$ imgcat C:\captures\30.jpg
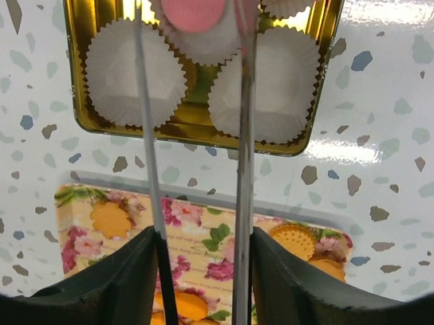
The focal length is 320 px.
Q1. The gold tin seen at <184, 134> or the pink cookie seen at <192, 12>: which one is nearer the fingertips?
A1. gold tin

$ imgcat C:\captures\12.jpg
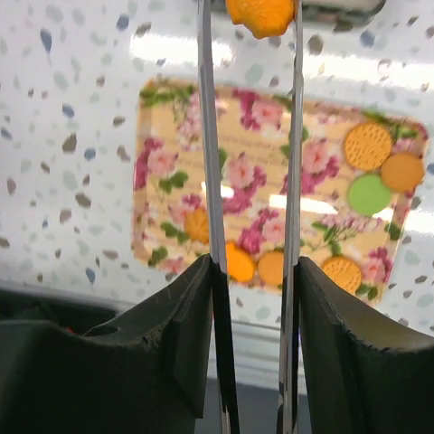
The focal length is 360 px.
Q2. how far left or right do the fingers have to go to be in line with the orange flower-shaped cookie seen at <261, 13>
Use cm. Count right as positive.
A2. 0.2

